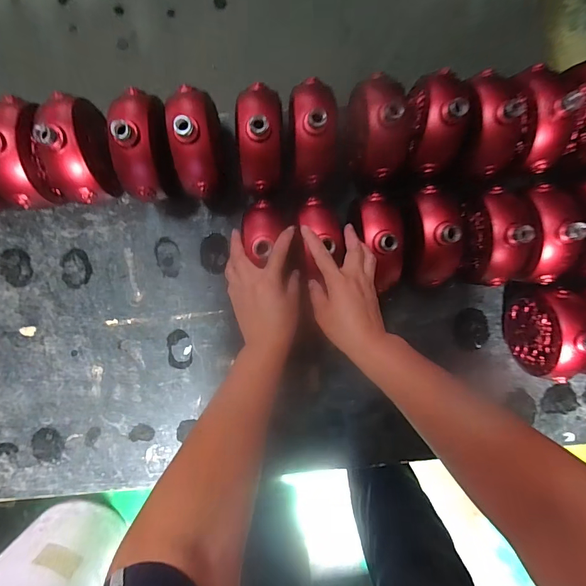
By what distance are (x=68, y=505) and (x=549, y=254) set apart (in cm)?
116.7

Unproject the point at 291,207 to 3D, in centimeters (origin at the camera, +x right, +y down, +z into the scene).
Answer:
(-0.2, -11.6, 50.5)

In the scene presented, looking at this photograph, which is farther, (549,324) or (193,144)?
(549,324)

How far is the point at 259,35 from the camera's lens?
0.878m

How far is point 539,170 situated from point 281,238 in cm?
37.1

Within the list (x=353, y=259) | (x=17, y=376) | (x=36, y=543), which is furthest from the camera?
(x=36, y=543)

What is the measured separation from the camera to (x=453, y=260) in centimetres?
50.5

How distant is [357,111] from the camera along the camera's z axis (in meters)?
0.501

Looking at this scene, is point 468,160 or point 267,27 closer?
point 468,160

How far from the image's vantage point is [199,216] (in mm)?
608

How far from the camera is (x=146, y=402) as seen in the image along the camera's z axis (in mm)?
636

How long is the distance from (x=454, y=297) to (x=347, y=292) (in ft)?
0.985

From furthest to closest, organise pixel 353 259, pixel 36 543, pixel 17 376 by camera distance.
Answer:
pixel 36 543 > pixel 17 376 > pixel 353 259

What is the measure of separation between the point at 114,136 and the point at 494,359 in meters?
0.669

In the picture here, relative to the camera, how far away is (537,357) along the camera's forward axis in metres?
0.556

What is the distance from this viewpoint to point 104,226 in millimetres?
599

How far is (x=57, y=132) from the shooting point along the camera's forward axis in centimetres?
44.5

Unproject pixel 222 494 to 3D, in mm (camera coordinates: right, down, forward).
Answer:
(-55, 156, 288)

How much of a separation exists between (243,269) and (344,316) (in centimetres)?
13.8

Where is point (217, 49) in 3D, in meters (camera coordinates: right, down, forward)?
(-0.178, -0.578, 0.881)

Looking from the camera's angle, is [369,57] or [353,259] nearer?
[353,259]

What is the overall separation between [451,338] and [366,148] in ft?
1.165

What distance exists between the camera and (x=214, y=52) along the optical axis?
883mm
